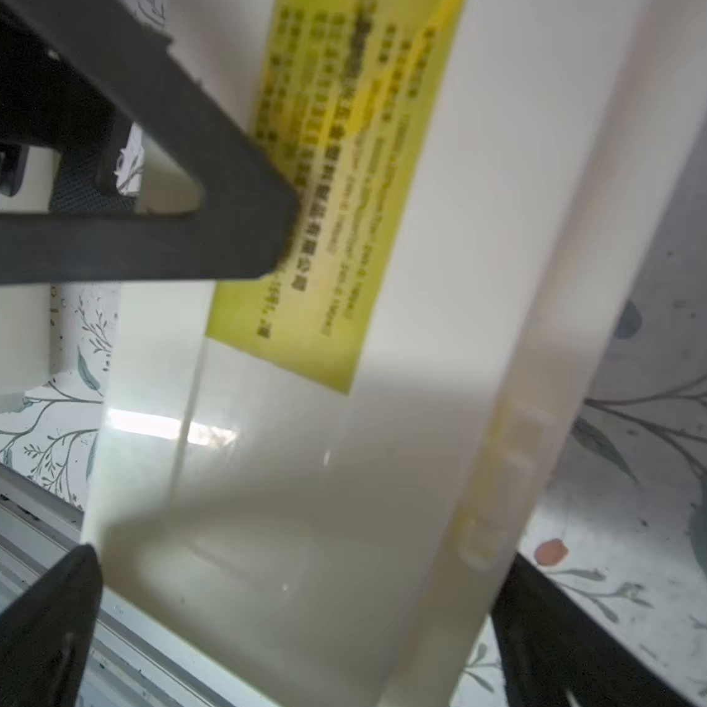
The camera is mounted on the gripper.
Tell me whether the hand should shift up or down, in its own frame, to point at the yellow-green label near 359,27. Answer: up
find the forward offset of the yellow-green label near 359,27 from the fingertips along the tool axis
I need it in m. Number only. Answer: 0.018
